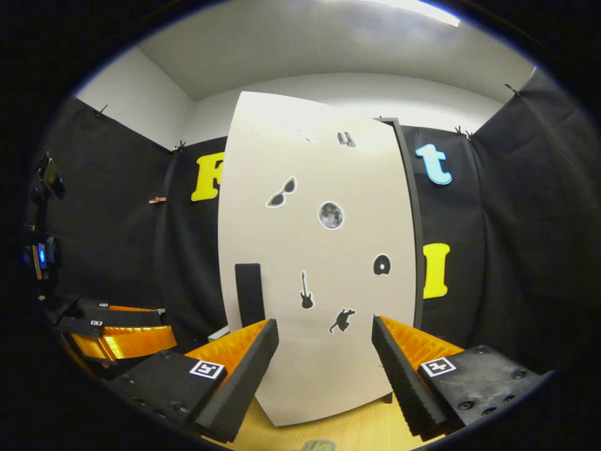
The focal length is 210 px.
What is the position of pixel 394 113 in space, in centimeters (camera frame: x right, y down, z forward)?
(63.6, -91.8, 110.1)

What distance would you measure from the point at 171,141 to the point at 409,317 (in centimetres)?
206.2

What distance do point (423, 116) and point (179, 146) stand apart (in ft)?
5.695

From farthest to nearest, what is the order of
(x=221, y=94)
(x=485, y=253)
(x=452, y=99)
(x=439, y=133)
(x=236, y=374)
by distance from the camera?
1. (x=221, y=94)
2. (x=452, y=99)
3. (x=439, y=133)
4. (x=485, y=253)
5. (x=236, y=374)

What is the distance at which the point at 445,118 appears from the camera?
958 mm

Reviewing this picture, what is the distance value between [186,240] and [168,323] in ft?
2.083

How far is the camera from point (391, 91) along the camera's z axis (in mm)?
1158

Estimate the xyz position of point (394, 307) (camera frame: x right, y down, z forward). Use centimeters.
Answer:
(17.8, 18.1, 32.8)

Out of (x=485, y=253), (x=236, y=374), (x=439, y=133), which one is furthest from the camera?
(x=439, y=133)

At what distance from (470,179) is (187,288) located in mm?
1763

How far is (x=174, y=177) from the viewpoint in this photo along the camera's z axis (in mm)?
1105

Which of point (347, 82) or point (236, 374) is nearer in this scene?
point (236, 374)

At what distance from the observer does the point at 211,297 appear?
942mm

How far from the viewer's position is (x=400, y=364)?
2.72 inches

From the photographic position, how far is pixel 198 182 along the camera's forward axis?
3.487 ft

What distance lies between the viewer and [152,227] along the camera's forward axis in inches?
38.79

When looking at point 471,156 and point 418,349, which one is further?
point 471,156

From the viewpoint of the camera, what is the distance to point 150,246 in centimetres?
95.8

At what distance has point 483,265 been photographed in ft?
2.419

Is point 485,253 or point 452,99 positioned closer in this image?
point 485,253

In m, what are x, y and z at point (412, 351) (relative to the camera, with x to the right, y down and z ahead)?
(0.061, 0.081, 0.079)

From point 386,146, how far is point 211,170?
0.999 metres

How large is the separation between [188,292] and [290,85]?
2007 millimetres
